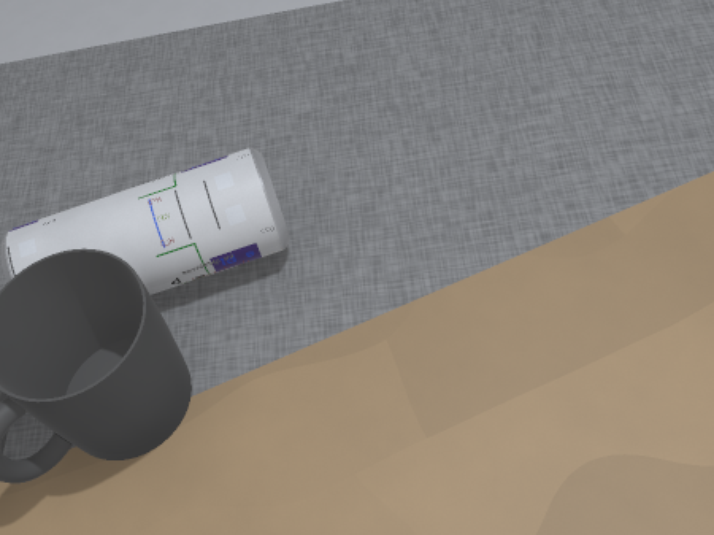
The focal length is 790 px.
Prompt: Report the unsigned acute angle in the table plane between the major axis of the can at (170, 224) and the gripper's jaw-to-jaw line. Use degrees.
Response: 18°

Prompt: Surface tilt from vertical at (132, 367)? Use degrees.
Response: 0°

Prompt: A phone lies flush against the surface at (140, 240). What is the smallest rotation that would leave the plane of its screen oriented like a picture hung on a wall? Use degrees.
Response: 51°

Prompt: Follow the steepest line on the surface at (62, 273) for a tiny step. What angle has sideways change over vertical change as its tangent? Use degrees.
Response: 1°

